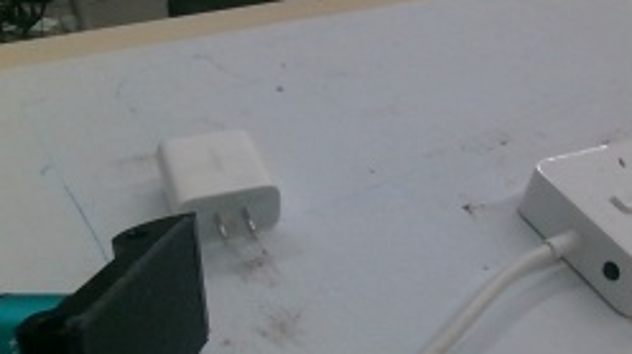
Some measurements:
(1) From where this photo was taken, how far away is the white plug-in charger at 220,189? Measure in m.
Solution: 0.240
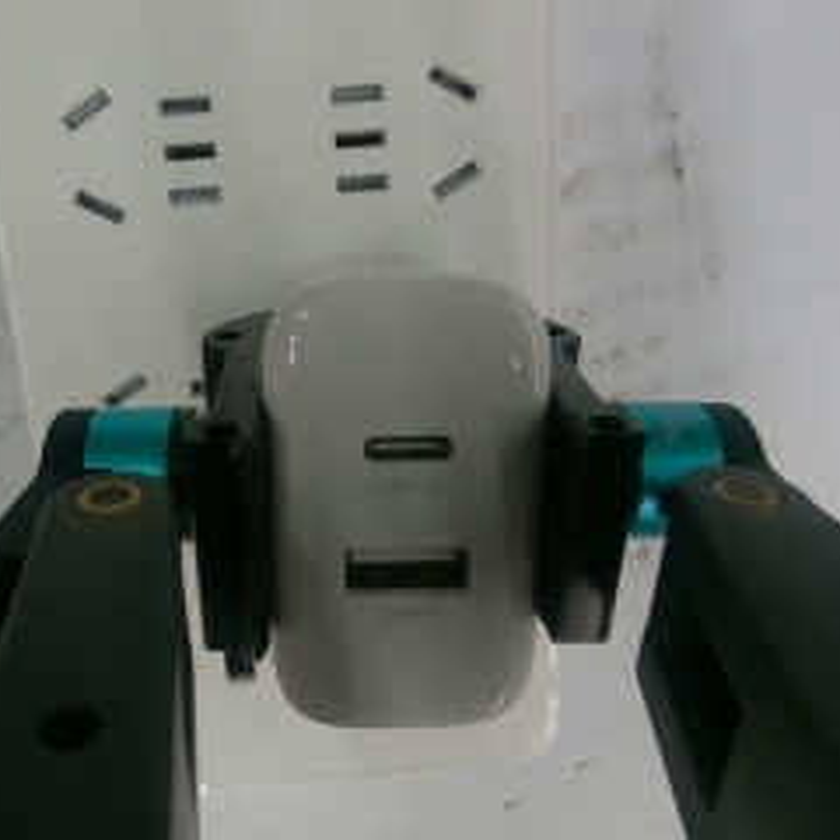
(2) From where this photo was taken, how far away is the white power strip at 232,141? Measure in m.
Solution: 0.109
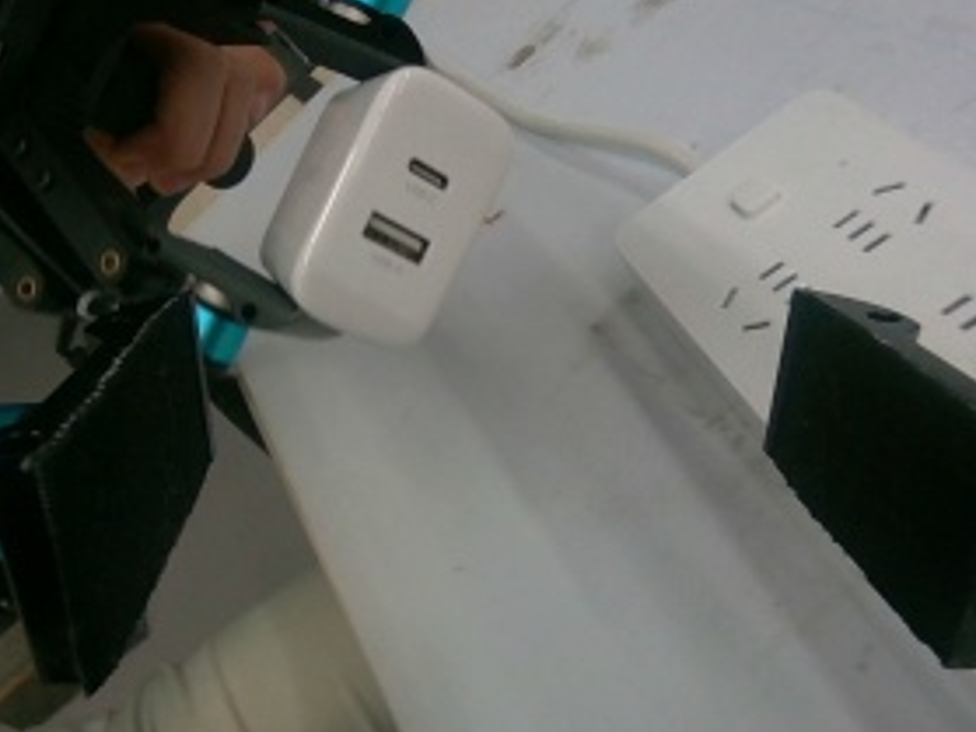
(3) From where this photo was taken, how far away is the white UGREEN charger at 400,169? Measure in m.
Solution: 0.137
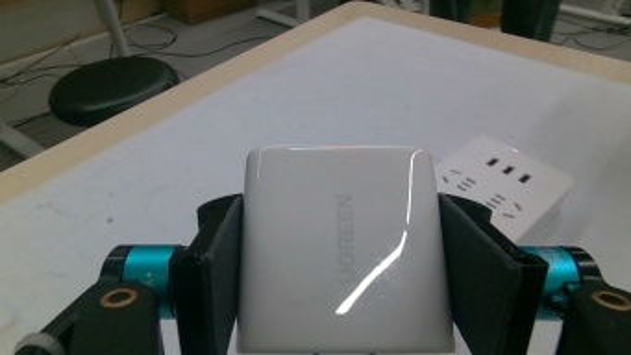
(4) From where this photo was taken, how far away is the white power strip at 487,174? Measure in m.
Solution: 0.323
